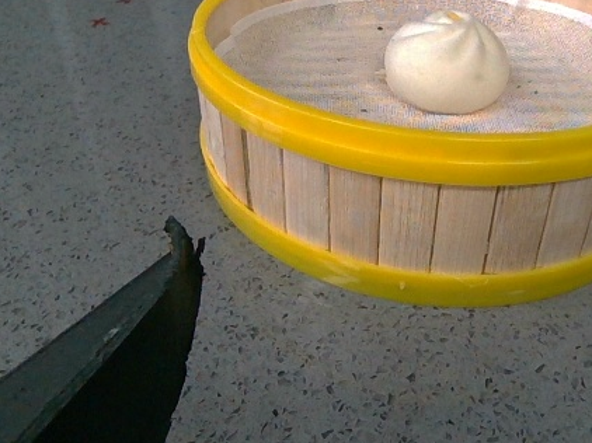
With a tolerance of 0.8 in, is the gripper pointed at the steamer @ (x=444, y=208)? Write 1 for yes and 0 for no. 0
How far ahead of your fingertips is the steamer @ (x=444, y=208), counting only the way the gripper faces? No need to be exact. 6 cm.
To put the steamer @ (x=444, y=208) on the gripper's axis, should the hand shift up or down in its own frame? Down.
